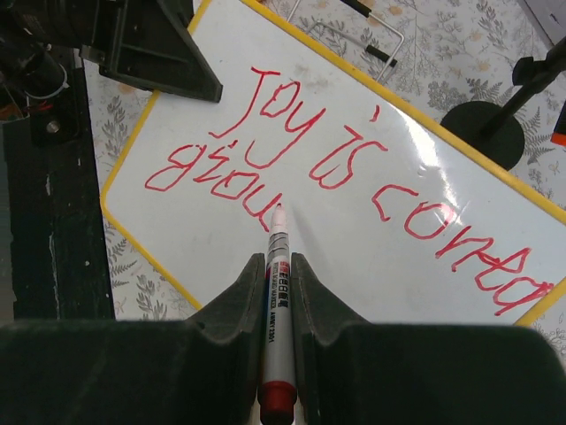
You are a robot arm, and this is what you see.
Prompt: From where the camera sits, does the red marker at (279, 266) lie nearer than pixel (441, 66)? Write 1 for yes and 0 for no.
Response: 1

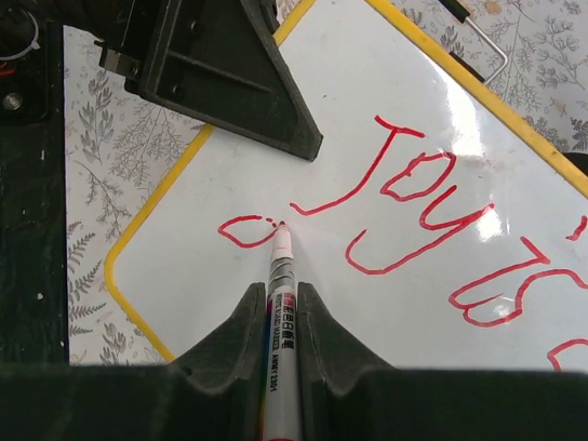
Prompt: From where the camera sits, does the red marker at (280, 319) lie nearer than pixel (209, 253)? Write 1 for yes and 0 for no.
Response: 1

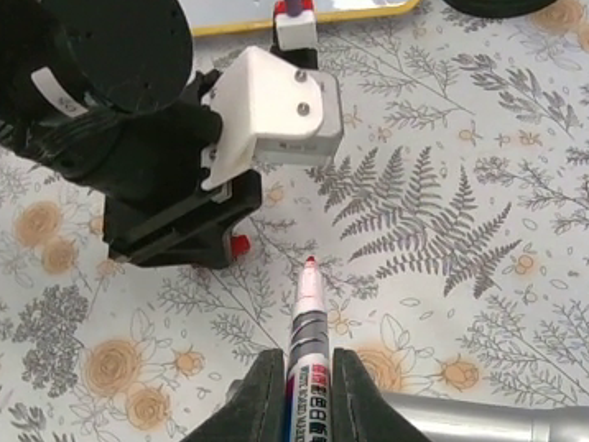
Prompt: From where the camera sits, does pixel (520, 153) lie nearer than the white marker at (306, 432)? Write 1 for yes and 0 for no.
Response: 0

